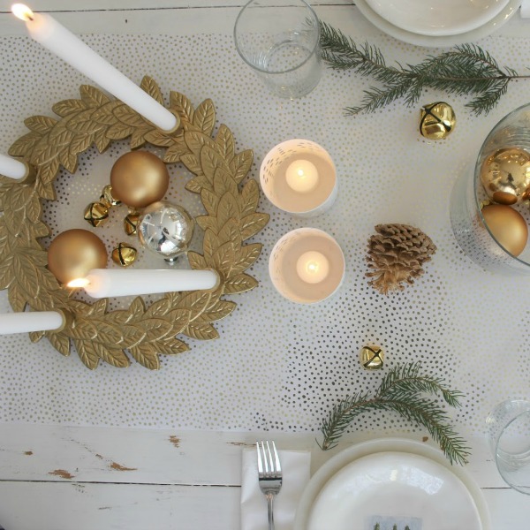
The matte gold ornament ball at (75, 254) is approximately fifty-nine millimetres in width.
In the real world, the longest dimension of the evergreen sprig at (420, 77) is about two hundred nine millimetres.
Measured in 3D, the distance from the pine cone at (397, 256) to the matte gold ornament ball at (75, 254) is three hundred seventeen millimetres.
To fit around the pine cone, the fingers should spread sixty millimetres.
